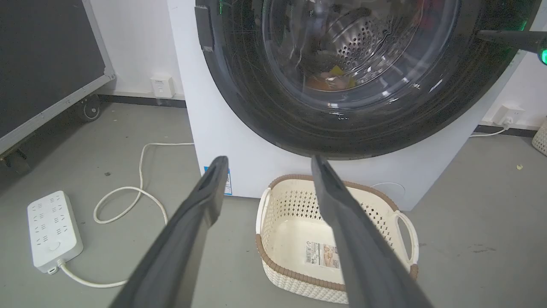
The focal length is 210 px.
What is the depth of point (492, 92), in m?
0.368
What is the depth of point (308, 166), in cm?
52.1
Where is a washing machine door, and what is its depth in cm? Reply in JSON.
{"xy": [256, 116], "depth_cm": 40.4}
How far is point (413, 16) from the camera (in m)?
0.341
